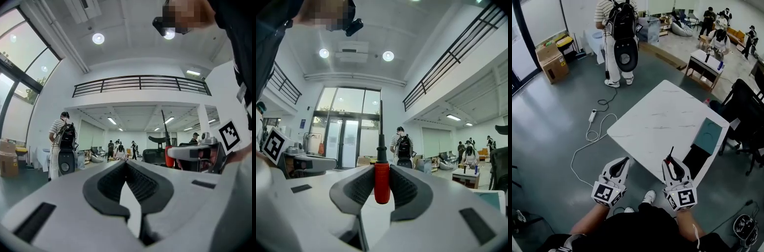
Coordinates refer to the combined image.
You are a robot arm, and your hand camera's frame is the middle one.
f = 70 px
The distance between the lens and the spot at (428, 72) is 2.09 metres.
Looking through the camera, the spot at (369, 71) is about 3.86 metres away.
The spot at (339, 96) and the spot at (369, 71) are 2.27 metres apart.
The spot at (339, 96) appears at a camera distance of 3.64 metres.
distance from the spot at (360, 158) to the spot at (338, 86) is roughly 4.13 metres
